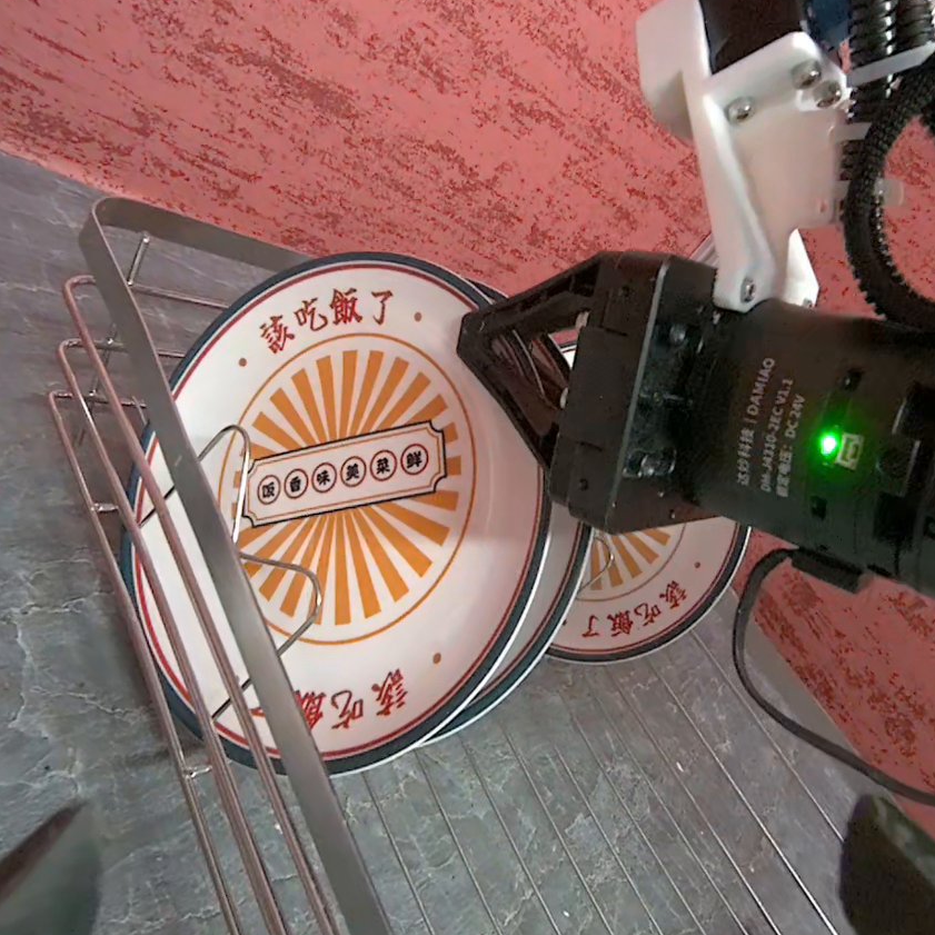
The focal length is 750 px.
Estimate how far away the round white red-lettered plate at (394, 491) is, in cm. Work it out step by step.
True size ≈ 17.4 cm
Edges: (296, 266), (472, 698)
Size in the image = sqrt((472 - 296)^2 + (698 - 266)^2) = 466 px
Depth = focal length * true size / size in the image = 750 * 17.4 / 466 = 28.0 cm
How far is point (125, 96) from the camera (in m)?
0.516
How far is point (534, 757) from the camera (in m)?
0.402
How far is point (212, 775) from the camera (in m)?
0.269
